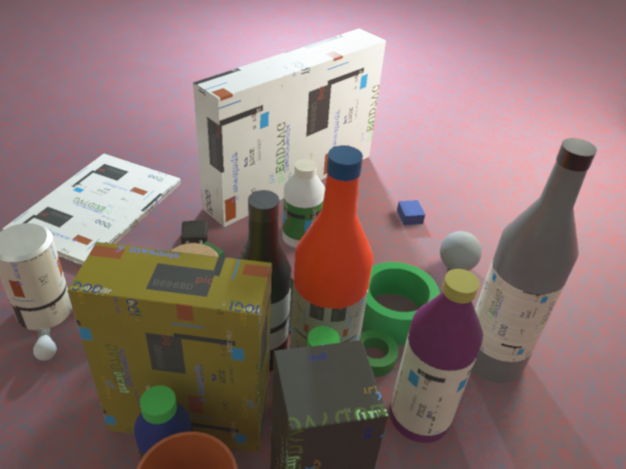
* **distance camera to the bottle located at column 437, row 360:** 552 millimeters
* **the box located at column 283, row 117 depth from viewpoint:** 854 millimeters
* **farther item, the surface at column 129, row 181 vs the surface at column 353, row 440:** the surface at column 129, row 181
